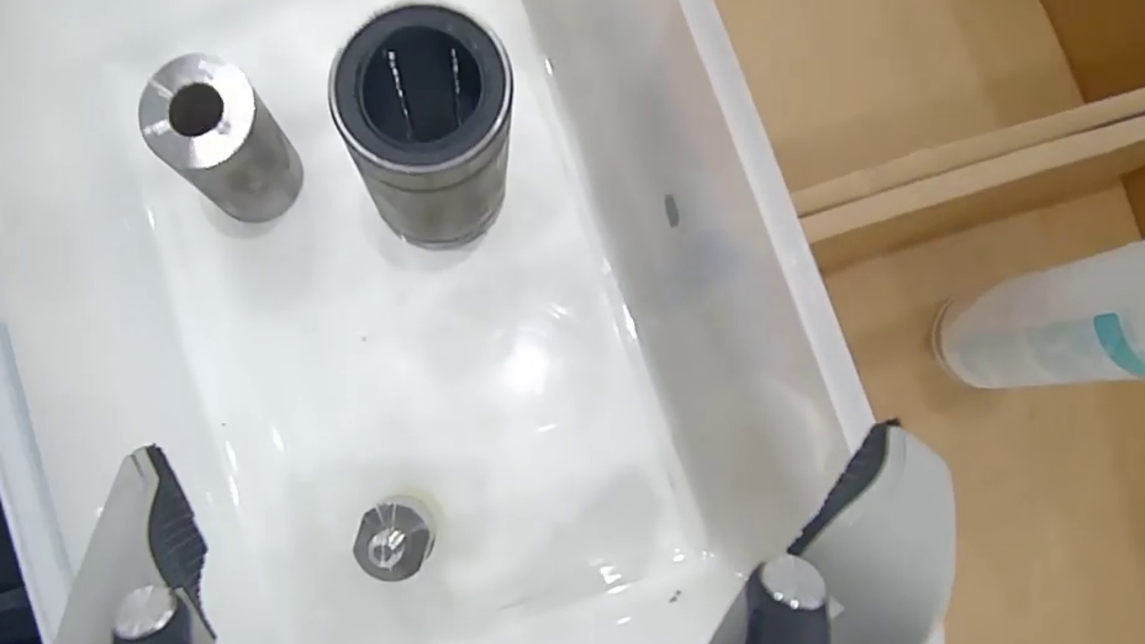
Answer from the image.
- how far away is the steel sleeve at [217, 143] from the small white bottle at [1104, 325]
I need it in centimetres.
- 26.5cm
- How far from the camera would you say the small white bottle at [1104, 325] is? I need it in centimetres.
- 15.4cm
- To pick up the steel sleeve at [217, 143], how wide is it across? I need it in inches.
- 1.3in
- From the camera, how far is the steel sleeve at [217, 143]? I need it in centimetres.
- 17.8cm
